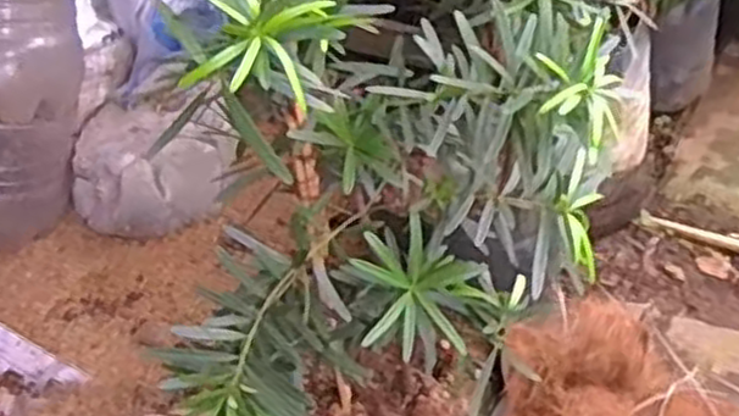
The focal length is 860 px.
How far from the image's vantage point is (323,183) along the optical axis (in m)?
0.72

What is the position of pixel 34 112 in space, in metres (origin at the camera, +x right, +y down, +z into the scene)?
(-0.496, -0.141, 1.225)

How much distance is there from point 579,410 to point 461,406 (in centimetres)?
14.8

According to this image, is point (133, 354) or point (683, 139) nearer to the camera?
point (133, 354)

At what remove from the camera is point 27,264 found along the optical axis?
1.32m

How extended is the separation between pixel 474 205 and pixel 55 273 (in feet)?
2.73

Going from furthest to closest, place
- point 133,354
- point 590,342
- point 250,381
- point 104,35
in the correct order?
point 104,35, point 133,354, point 590,342, point 250,381

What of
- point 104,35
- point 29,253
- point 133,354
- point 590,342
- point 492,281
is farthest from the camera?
point 104,35

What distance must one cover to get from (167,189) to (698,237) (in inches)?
30.85

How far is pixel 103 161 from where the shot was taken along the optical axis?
1.32m

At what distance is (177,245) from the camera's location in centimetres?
133.6

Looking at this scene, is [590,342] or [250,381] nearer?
[250,381]

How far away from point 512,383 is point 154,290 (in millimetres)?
591

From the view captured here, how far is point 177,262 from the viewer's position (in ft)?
4.32

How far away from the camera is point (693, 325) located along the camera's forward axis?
1.18m

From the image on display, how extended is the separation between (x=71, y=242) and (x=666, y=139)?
968 mm

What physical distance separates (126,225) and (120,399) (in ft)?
1.06

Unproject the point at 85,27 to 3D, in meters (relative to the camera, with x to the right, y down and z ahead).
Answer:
(-0.496, -0.316, 1.452)

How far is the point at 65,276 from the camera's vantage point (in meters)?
1.29

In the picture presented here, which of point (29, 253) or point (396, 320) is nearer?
point (396, 320)

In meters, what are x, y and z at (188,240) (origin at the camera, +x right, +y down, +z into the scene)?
(-0.286, 0.052, 1.337)

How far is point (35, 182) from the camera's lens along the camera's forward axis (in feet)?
4.29

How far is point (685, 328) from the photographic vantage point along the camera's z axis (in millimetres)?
1173
